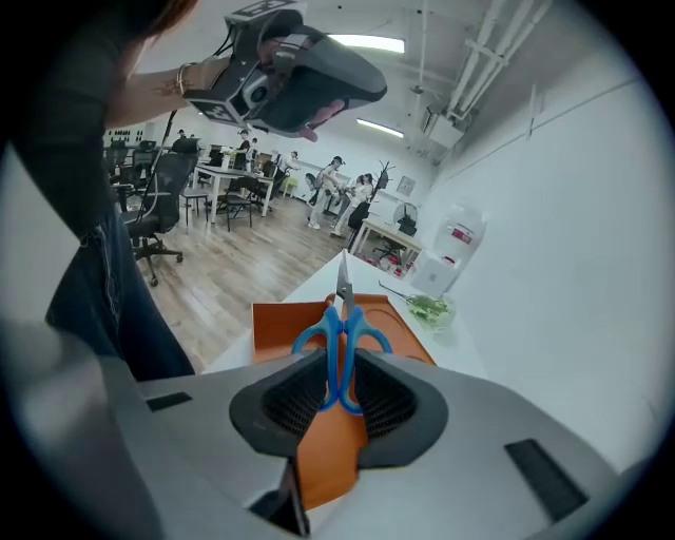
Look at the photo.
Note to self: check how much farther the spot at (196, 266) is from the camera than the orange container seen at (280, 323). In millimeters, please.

approx. 1005 millimetres

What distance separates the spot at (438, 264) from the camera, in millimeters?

approx. 1109 millimetres

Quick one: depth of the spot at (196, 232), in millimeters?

approx. 1660 millimetres

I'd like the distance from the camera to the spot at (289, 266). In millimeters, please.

approx. 1882 millimetres

